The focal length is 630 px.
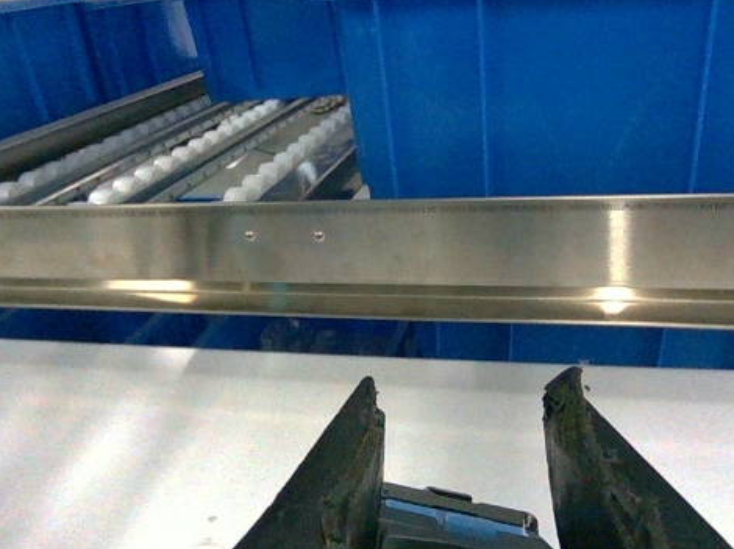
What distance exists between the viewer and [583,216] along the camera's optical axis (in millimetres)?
402

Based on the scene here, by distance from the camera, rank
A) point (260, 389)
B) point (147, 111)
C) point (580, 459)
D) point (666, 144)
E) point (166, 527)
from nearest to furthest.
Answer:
point (580, 459) → point (666, 144) → point (166, 527) → point (260, 389) → point (147, 111)

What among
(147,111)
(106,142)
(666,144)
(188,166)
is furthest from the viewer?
(147,111)

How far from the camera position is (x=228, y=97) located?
985 mm

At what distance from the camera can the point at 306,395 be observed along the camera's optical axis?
0.545 meters

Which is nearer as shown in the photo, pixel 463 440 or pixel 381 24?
pixel 381 24

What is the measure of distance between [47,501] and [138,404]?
102mm

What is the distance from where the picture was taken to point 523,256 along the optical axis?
0.430 metres

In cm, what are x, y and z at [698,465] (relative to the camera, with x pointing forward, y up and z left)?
(42.2, -13.3, -23.0)

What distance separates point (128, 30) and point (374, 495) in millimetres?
1112

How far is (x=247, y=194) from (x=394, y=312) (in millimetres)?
189

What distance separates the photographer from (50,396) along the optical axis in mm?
604

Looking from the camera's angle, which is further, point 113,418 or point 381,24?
point 113,418

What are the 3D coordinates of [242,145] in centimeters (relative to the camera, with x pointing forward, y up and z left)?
(83.3, 17.2, 16.3)

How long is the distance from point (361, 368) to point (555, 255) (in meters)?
0.216

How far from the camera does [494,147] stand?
420 millimetres

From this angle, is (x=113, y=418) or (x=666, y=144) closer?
(x=666, y=144)

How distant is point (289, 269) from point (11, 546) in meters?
0.283

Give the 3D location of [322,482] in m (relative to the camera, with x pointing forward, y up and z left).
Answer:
(0.076, -0.025, 0.005)

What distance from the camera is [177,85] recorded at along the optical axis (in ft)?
3.478

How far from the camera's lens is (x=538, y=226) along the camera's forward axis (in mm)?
414

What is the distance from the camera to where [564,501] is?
0.288 ft

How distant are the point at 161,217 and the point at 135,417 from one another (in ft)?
0.618
